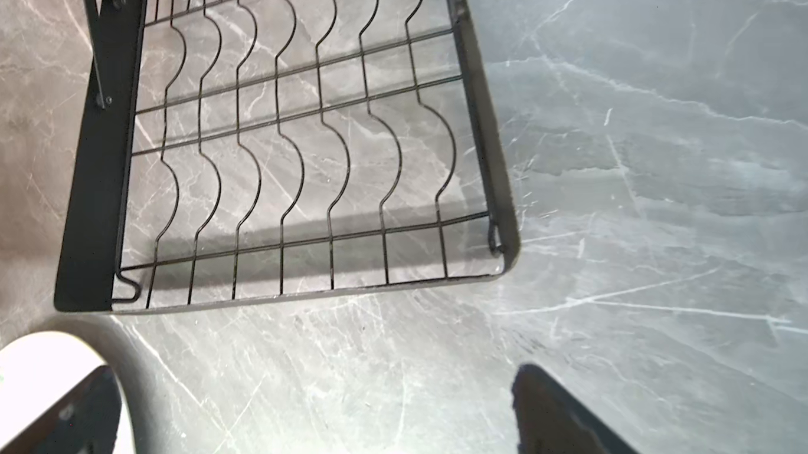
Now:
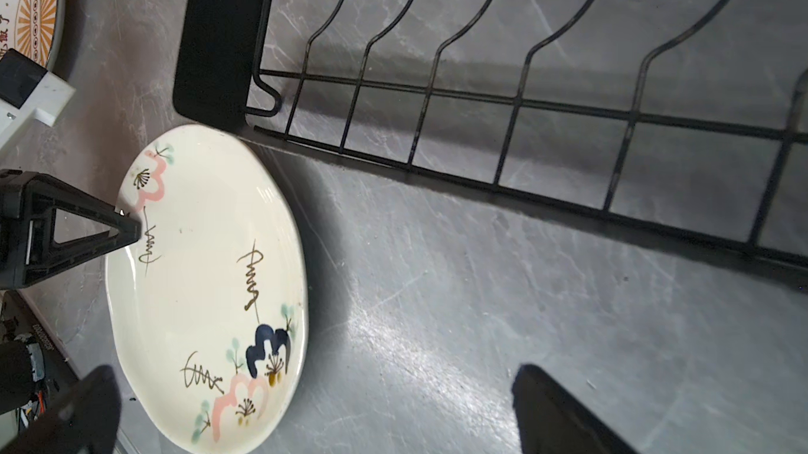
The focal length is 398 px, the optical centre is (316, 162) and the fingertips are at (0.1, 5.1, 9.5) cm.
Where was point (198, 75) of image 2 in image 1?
[72, 284]
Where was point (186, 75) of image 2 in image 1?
[64, 283]
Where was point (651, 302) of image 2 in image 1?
[377, 336]
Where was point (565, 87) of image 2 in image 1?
[309, 231]
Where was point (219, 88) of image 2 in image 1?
[90, 288]
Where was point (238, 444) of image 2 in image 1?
out of view
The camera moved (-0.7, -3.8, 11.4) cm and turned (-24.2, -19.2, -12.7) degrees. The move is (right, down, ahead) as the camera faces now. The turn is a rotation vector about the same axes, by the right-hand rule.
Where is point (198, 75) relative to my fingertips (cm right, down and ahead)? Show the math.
In image 1: (72, 284)
Lens distortion: small
With the camera's turn undone = (72, 284) rotated by (24.2, 19.2, 12.7) degrees = (231, 72)
Parallax in x = 231 − 198 = 33 px
Pixels from centre = 231 − 316 = -85 px
Depth = (focal length × move right − pixels from centre × move ahead) ÷ parallax = (398 × (-0.7) − (-85) × 11.4) ÷ 33 = (-278.6 − (-969)) ÷ 33 = 690.4 ÷ 33 = 20.9 cm
Right of the camera ≈ -6.2 cm
Down from the camera ≈ -4.2 cm
From the fingertips = (right, down, depth) − fingertips = (-6.2, -4.2, 20.9) − (0.1, 5.1, 9.5) = (-6.3, -9.3, 11.4) cm
If I closed now, would that point be between the fingertips? no
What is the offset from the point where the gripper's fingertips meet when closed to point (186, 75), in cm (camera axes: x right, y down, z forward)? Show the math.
In image 1: (64, 283)
Lens distortion: small
With the camera's turn undone = (64, 283) rotated by (24.2, 19.2, 12.7) degrees = (226, 70)
Parallax in x = 226 − 186 = 40 px
Pixels from centre = 226 − 316 = -90 px
Depth = (focal length × move right − pixels from centre × move ahead) ÷ parallax = (398 × (-0.7) − (-90) × 11.4) ÷ 40 = (-278.6 − (-1026)) ÷ 40 = 747.4 ÷ 40 = 18.7 cm
Right of the camera ≈ -6.2 cm
Down from the camera ≈ -3.8 cm
From the fingertips = (right, down, depth) − fingertips = (-6.2, -3.8, 18.7) − (0.1, 5.1, 9.5) = (-6.3, -8.9, 9.2) cm
If I closed now, would that point be between the fingertips? no
